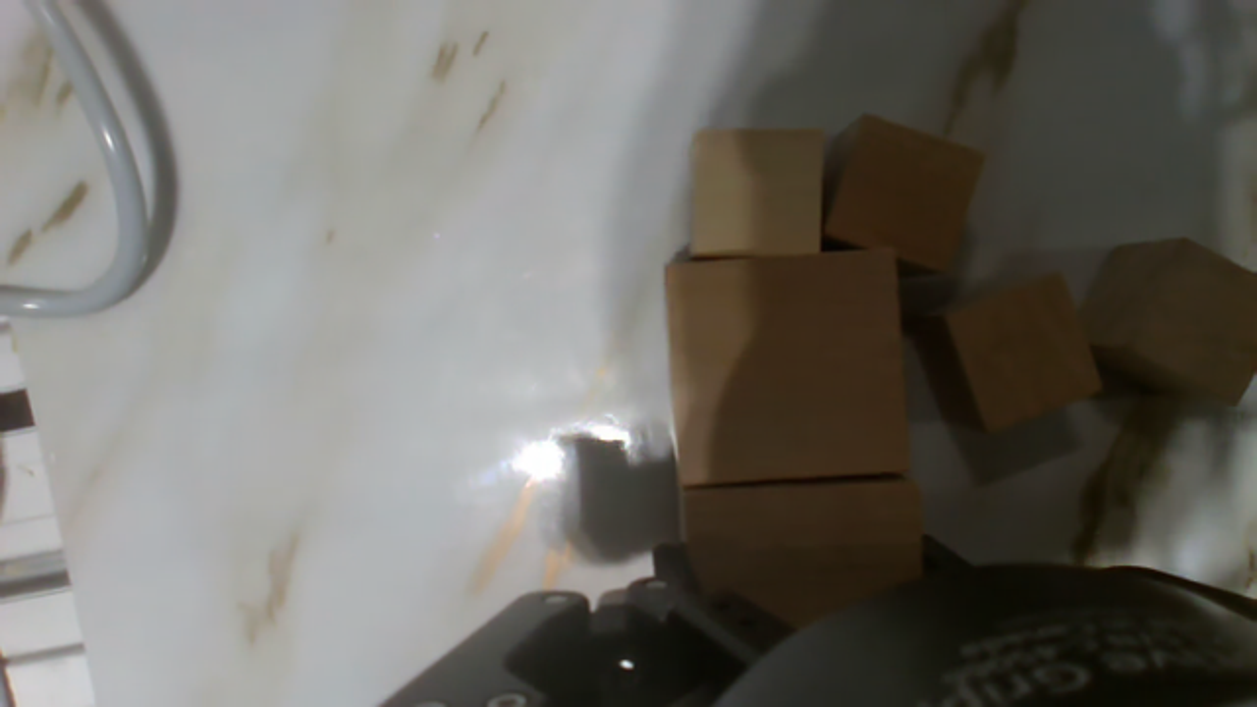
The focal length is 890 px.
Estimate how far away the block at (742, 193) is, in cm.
20.7
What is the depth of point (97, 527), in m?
0.241
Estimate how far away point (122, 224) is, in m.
0.225
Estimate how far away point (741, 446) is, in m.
0.191
